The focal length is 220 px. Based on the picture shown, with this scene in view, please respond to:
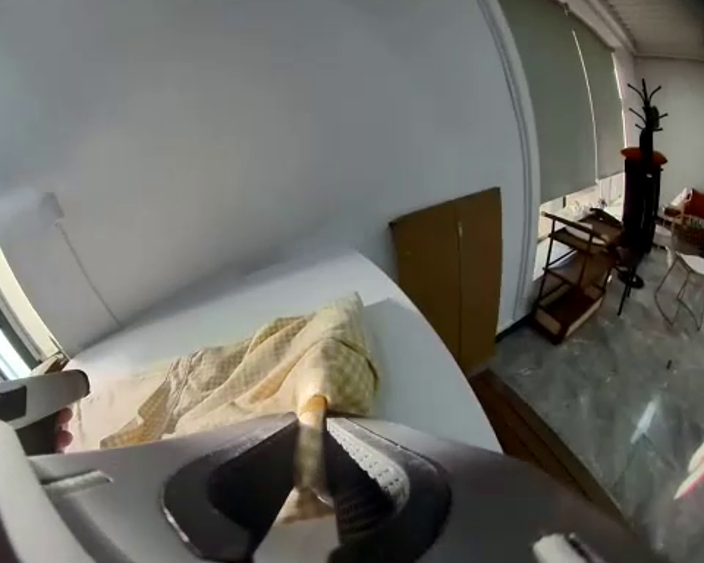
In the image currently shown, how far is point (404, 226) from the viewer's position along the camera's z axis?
0.772 meters

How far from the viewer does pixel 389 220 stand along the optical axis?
76.5 cm

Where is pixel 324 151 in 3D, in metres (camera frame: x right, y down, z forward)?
(-0.071, -0.388, 0.618)

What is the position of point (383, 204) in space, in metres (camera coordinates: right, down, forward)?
(0.108, -0.258, 0.738)

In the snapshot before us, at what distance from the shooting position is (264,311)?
368 mm

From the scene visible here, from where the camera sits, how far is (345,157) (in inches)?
25.38

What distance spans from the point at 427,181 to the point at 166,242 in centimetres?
89.1

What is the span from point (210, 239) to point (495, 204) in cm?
112.1

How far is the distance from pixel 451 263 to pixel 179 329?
3.154ft

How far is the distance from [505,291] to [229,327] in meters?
1.357

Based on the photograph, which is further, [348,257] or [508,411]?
[508,411]

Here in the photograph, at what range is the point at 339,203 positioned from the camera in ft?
2.249

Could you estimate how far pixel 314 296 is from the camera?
1.200 feet

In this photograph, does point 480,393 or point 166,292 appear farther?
point 480,393

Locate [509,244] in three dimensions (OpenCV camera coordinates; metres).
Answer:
(0.814, -0.203, 1.053)

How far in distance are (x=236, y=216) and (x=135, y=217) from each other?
1.069ft

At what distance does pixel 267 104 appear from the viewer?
515mm

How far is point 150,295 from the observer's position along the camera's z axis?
560mm

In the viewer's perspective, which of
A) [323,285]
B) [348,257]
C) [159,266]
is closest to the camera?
[323,285]

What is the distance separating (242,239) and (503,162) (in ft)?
3.655

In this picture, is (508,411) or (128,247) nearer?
(128,247)

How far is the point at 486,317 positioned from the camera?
1146 millimetres

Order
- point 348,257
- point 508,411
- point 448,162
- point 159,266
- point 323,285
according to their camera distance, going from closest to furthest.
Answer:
point 323,285
point 348,257
point 159,266
point 448,162
point 508,411
